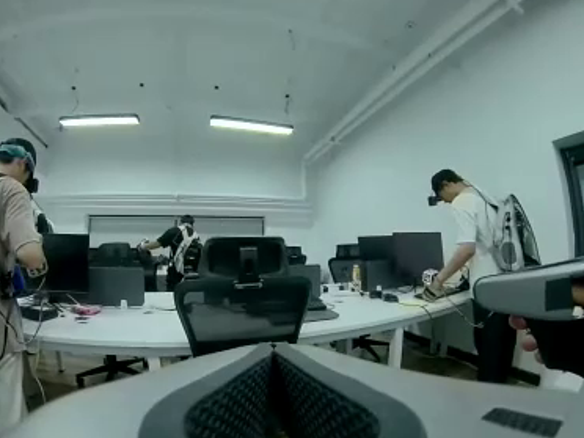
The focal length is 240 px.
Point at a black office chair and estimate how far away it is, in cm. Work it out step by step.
Position in the image: (242, 300)
Edge pixels: (176, 301), (309, 283)
Size in pixels = sqrt((309 - 176)^2 + (301 - 283)^2) = 134 px
Actual size: about 48.9 cm
Distance = focal length * actual size / size in pixels = 240 * 48.9 / 134 = 87.6 cm
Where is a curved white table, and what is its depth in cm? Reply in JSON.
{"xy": [123, 332], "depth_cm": 89.0}
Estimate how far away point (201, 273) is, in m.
0.830
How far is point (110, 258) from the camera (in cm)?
199.2
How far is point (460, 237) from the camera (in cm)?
123.3
